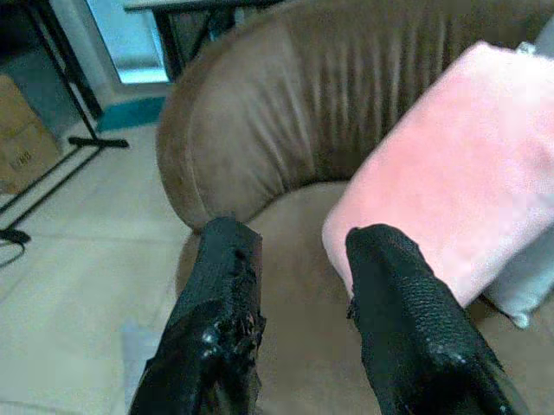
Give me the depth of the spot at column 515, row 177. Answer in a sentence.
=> Looking through the camera, the spot at column 515, row 177 is about 355 mm away.
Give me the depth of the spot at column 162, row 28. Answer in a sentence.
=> Looking through the camera, the spot at column 162, row 28 is about 920 mm away.
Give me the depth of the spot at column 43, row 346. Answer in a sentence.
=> Looking through the camera, the spot at column 43, row 346 is about 998 mm away.
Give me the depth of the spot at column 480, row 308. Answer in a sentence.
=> Looking through the camera, the spot at column 480, row 308 is about 507 mm away.
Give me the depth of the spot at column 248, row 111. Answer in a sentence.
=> Looking through the camera, the spot at column 248, row 111 is about 659 mm away.
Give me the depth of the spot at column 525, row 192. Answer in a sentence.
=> Looking through the camera, the spot at column 525, row 192 is about 350 mm away.
